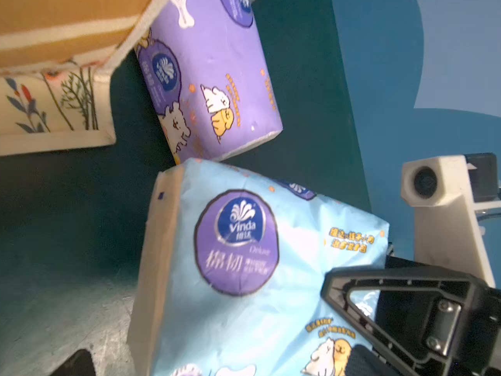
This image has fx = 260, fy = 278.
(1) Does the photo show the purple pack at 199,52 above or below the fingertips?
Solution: The purple pack at 199,52 appears above the fingertips in the photo.
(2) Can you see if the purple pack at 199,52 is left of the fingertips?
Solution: Yes.
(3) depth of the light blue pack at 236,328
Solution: About 11.9 centimeters from the camera.
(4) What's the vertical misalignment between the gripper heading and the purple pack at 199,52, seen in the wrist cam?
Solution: Looks like 8.8 centimeters up.
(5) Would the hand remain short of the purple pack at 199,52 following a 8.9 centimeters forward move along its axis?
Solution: Yes.
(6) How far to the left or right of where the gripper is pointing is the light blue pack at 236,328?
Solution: It comes to 0.7 centimeters to the right.
